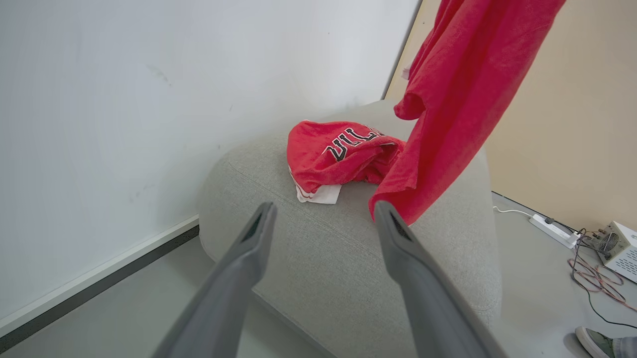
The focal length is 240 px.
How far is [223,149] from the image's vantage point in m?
0.631

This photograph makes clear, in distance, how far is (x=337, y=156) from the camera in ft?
1.227

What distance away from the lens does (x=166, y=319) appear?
1.636 ft

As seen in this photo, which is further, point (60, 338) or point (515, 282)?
point (515, 282)

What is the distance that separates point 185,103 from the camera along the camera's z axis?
0.478 metres

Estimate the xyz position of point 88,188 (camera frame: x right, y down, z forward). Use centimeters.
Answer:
(-39.0, -0.3, 39.5)

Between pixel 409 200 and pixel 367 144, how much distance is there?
0.113 m

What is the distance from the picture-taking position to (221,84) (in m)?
0.530

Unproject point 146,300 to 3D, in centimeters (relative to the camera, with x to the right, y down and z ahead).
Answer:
(-38.1, 24.4, 52.0)

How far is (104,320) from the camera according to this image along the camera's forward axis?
0.464m

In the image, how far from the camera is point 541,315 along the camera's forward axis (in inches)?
29.96

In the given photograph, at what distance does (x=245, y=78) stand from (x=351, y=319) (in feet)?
1.844

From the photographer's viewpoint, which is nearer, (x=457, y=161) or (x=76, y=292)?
(x=457, y=161)

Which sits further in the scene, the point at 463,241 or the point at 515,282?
the point at 515,282

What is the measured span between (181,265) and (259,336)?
0.269m

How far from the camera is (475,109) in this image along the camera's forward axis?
0.256 metres

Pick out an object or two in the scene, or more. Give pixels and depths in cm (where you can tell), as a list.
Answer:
- power strip (552, 230): 119.4 cm
- small box (622, 248)
